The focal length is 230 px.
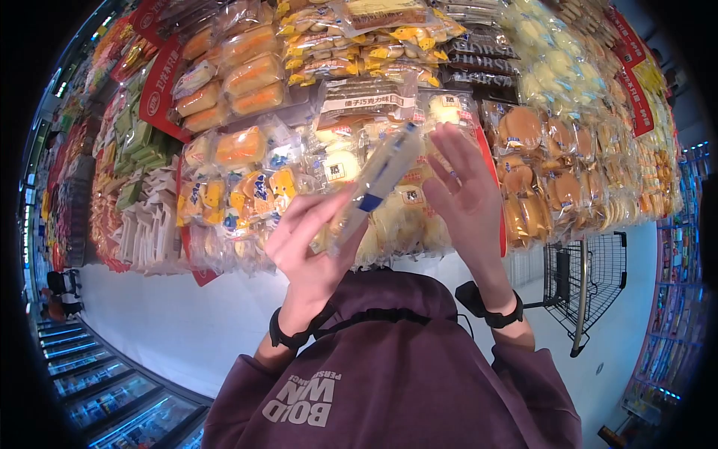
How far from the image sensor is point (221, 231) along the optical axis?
32.7cm

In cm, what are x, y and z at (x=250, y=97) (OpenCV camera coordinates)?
(-19.6, -22.3, 30.1)

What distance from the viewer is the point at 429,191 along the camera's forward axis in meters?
0.189

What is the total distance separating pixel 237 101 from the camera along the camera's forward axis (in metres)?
0.302

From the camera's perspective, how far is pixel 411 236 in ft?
1.156

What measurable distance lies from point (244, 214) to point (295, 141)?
0.149 m

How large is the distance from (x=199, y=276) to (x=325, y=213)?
0.385 m

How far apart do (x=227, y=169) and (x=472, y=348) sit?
465 millimetres

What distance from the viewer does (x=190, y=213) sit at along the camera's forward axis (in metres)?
0.310

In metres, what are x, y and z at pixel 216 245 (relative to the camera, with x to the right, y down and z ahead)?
(-0.282, 0.027, 0.362)

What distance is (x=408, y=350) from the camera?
254 mm

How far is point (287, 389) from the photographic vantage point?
0.204m

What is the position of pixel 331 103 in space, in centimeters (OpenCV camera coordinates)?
(-5.6, -19.4, 30.9)

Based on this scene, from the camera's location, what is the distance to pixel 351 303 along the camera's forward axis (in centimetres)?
43.7

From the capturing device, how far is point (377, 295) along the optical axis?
1.376 ft

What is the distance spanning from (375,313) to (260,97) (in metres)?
0.420
